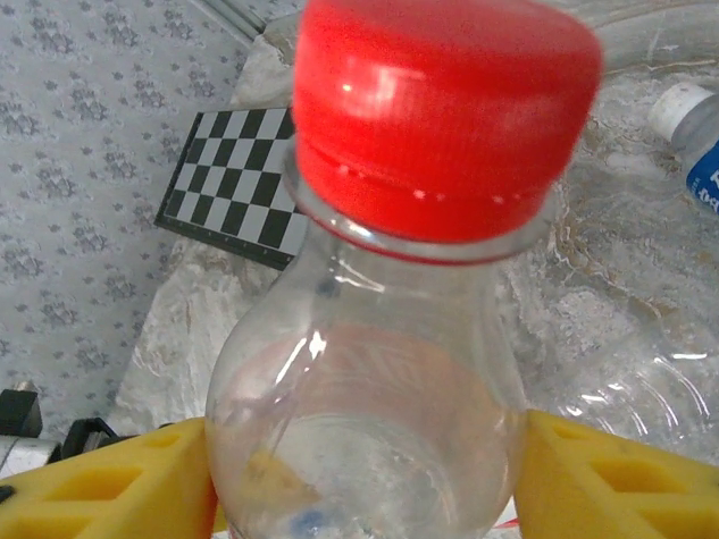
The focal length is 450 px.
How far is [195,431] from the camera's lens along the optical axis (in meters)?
0.084

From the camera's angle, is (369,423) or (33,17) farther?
(33,17)

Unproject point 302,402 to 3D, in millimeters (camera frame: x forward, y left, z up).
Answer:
(77, 10, -23)

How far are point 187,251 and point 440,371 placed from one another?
2.045 feet

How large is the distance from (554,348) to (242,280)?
0.366 meters

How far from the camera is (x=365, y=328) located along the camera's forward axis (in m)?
0.077

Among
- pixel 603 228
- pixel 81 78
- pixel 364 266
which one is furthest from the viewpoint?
pixel 81 78

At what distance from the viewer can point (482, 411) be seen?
80mm

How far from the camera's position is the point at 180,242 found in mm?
664

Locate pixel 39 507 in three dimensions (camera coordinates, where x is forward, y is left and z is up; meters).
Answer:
(0.059, 0.043, -0.032)

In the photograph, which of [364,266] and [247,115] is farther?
[247,115]

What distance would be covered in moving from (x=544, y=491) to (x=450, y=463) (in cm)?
2.0

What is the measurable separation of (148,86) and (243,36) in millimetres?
185

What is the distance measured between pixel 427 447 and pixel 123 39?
732 mm

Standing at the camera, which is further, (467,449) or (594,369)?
(594,369)

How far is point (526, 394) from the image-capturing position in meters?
0.300

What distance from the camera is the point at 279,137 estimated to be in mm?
500

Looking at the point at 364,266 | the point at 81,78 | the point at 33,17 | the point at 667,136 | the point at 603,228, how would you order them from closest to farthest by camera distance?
1. the point at 364,266
2. the point at 667,136
3. the point at 603,228
4. the point at 33,17
5. the point at 81,78

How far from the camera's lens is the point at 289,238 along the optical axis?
1.447 ft

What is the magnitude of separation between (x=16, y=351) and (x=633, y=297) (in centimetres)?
72.4

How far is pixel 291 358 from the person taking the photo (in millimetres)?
79

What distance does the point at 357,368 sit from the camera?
0.076 metres

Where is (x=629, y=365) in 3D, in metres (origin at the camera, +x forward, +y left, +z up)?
(0.267, -0.165, -0.059)
